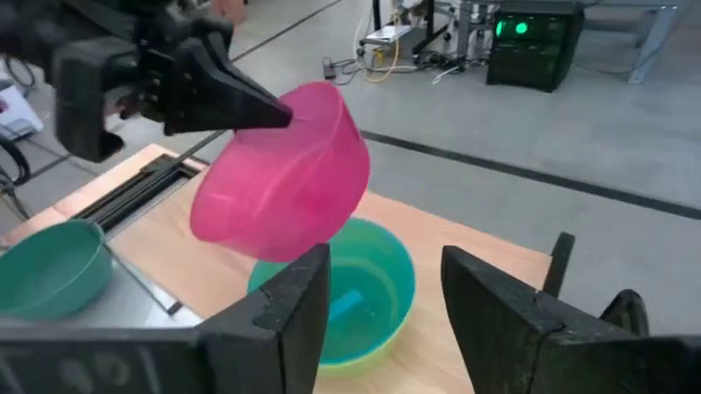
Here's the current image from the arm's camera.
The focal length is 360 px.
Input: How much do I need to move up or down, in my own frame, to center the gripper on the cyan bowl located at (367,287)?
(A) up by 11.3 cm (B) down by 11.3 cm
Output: (B) down by 11.3 cm
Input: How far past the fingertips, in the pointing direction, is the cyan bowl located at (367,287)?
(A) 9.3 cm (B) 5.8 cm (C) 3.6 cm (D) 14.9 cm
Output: (D) 14.9 cm
